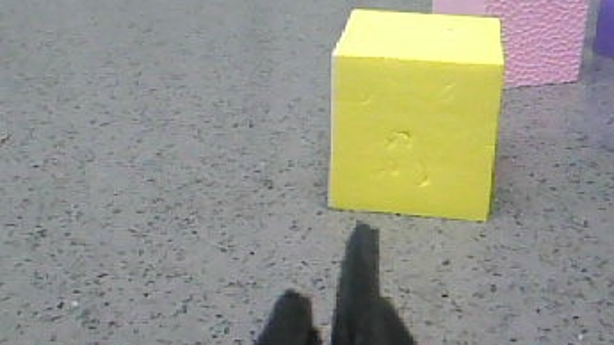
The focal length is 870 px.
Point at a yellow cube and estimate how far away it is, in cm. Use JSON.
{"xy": [419, 75], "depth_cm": 30.3}
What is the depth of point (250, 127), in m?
0.401
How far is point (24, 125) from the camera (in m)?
0.396
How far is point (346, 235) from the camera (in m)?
0.311
